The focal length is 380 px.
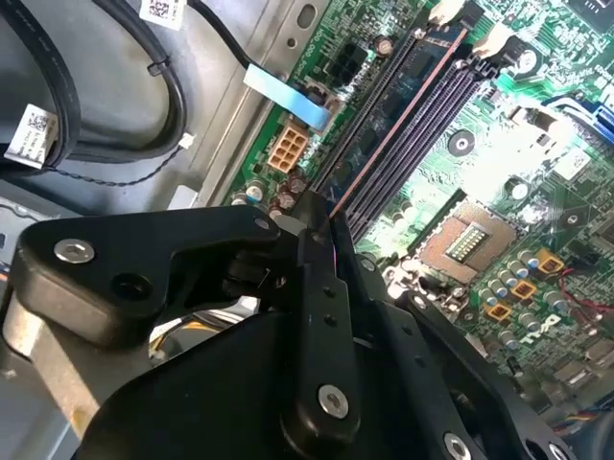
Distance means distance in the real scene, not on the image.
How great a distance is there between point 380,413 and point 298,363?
0.02 m

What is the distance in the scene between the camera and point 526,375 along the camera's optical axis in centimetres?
24.1

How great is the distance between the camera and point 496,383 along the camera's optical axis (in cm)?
9.2

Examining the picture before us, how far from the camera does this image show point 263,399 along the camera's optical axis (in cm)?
6.6

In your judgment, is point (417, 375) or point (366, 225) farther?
point (366, 225)

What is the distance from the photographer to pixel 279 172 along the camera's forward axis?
0.17m

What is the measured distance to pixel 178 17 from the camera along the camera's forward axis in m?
0.13

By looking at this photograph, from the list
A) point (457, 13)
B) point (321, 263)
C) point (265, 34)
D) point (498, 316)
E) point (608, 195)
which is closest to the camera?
point (321, 263)

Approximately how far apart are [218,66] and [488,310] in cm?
18.7

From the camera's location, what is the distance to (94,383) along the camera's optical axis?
60mm

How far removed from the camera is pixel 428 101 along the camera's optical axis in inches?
6.09

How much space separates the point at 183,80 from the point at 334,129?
71mm

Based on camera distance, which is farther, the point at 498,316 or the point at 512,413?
the point at 498,316

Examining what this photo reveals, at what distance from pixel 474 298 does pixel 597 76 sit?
12.1 centimetres

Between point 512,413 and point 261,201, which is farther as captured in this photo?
point 261,201

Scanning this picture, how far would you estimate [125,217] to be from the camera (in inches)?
3.30

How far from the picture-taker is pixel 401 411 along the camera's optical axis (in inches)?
2.75

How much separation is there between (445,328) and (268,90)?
10.4 centimetres

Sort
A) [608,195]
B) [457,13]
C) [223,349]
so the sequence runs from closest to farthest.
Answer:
[223,349]
[457,13]
[608,195]

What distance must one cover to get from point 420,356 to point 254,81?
0.11 m

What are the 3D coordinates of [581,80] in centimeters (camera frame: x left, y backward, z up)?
(-11.5, -15.7, 6.2)

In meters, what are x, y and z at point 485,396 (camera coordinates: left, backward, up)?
(-0.042, -0.088, -0.039)

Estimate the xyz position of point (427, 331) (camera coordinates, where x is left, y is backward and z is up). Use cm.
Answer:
(-3.4, -10.5, -2.8)
